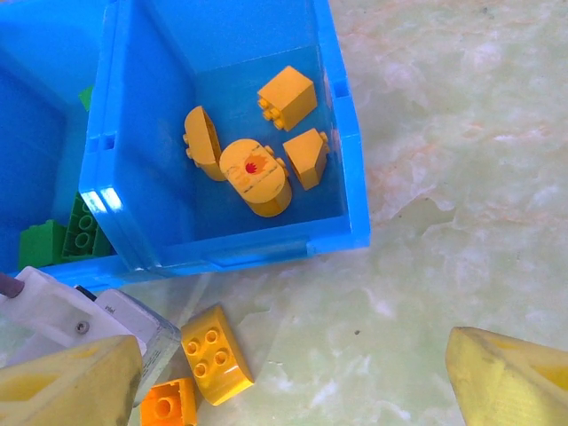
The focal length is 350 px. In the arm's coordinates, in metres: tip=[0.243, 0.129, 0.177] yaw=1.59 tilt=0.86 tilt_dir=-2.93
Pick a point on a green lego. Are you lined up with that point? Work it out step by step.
Green lego: at (40, 240)
Going straight down, the gripper lands at: (344, 356)
Gap right in the image ≈ -0.242 m
Gap up in the image ≈ 0.093 m
Image right, in the arm's axes = (cos(yaw), sin(yaw)) = (cos(1.59), sin(1.59)) = (-0.019, 1.000)
Image up, in the arm's axes = (-sin(yaw), cos(yaw)) = (-1.000, -0.019)
Move = gap right × image right + gap up × image up = -0.242 × (-0.019, 1.000) + 0.093 × (-1.000, -0.019) = (-0.088, -0.244) m
Goal = tip + move = (0.243, 0.129) + (-0.088, -0.244) = (0.155, -0.115) m
Length of the move = √((-0.088)² + (-0.244)²) = 0.259 m
Lined up (within 0.02 m)? 0.259 ≥ 0.02, so no
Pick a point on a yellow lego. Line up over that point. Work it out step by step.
Yellow lego: at (287, 99)
Going straight down, the gripper lands at: (344, 356)
Gap right in the image ≈ -0.029 m
Gap up in the image ≈ 0.201 m
Image right, in the arm's axes = (cos(yaw), sin(yaw)) = (cos(1.59), sin(1.59)) = (-0.019, 1.000)
Image up, in the arm's axes = (-sin(yaw), cos(yaw)) = (-1.000, -0.019)
Move = gap right × image right + gap up × image up = -0.029 × (-0.019, 1.000) + 0.201 × (-1.000, -0.019) = (-0.200, -0.033) m
Goal = tip + move = (0.243, 0.129) + (-0.200, -0.033) = (0.043, 0.096) m
Length of the move = √((-0.200)² + (-0.033)²) = 0.203 m
Lined up to begin with (within 0.02 m)? 0.203 ≥ 0.02, so no
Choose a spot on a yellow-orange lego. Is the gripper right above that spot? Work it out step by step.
Yellow-orange lego: at (219, 368)
Going straight down, the gripper lands at: (344, 356)
Gap right in the image ≈ -0.084 m
Gap up in the image ≈ -0.007 m
Image right, in the arm's axes = (cos(yaw), sin(yaw)) = (cos(1.59), sin(1.59)) = (-0.019, 1.000)
Image up, in the arm's axes = (-sin(yaw), cos(yaw)) = (-1.000, -0.019)
Move = gap right × image right + gap up × image up = -0.084 × (-0.019, 1.000) + (-0.007) × (-1.000, -0.019) = (0.009, -0.084) m
Goal = tip + move = (0.243, 0.129) + (0.009, -0.084) = (0.252, 0.045) m
Length of the move = √(0.009² + (-0.084)²) = 0.084 m
Lined up (within 0.02 m)? 0.084 ≥ 0.02, so no
